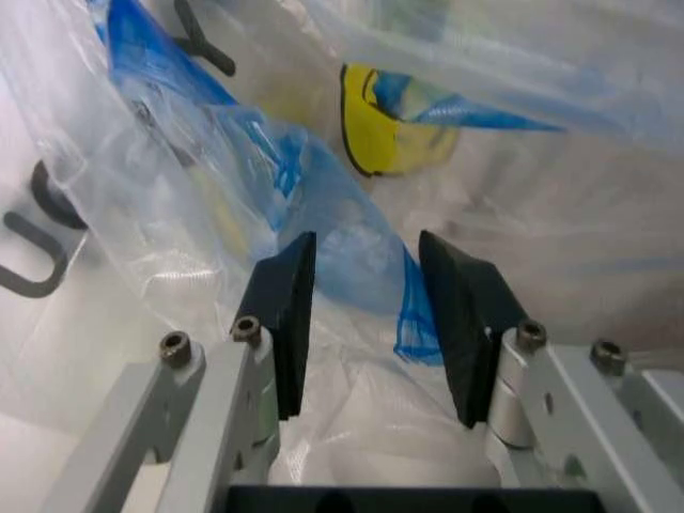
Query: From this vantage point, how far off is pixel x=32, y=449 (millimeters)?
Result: 223
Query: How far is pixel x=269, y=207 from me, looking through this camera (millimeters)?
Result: 155
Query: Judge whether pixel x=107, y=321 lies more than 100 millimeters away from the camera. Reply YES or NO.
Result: YES
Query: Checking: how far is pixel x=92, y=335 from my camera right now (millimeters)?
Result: 192
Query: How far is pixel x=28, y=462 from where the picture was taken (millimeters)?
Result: 223
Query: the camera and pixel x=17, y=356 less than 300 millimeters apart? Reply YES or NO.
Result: YES
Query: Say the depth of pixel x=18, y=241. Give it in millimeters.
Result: 164
